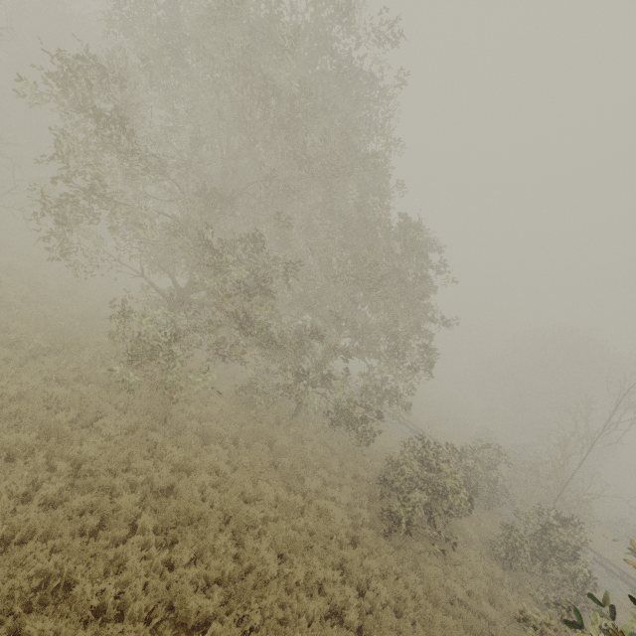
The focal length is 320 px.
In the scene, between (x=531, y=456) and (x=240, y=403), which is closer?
(x=240, y=403)

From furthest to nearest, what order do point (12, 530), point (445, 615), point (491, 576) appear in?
point (491, 576), point (445, 615), point (12, 530)

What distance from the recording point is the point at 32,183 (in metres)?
22.6

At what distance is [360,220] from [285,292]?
4649 mm

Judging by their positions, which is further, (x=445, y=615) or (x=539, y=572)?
(x=539, y=572)

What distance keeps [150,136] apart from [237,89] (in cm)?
370

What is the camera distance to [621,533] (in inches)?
990

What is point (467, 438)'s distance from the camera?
32812 mm

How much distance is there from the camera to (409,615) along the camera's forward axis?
869 centimetres

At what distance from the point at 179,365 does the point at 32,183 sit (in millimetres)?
23476

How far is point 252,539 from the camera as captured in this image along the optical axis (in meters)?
8.31

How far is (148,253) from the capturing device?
584 inches

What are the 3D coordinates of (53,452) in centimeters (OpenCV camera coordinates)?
(-646, 328, 776)

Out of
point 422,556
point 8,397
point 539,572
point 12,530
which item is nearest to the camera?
point 12,530

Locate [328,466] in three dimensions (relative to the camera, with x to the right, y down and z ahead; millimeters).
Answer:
(448, 6380, 13656)

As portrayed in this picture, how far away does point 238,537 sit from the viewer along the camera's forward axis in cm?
851

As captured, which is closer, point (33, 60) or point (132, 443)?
point (132, 443)

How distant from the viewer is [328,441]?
15812mm

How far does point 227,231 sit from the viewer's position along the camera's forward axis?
47.2 ft

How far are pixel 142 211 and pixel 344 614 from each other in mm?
12989
